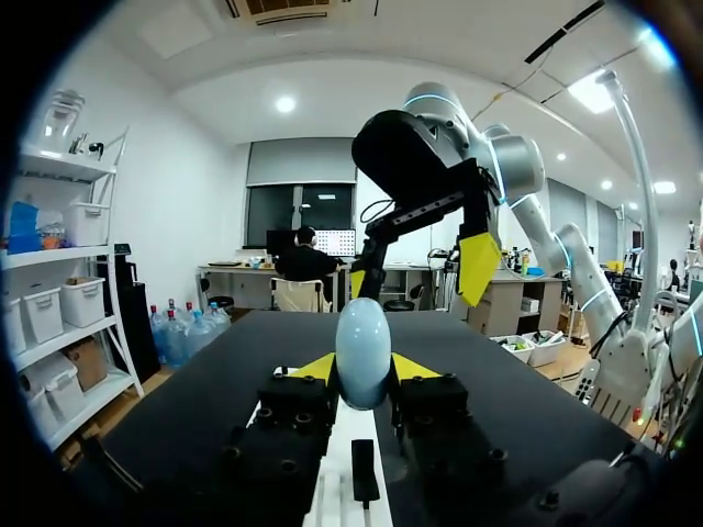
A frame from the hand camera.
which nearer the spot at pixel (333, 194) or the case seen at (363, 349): The case seen at (363, 349)
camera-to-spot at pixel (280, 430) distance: 0.06 metres
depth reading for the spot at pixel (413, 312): 0.76 metres
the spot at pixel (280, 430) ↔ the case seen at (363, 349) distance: 0.05 metres
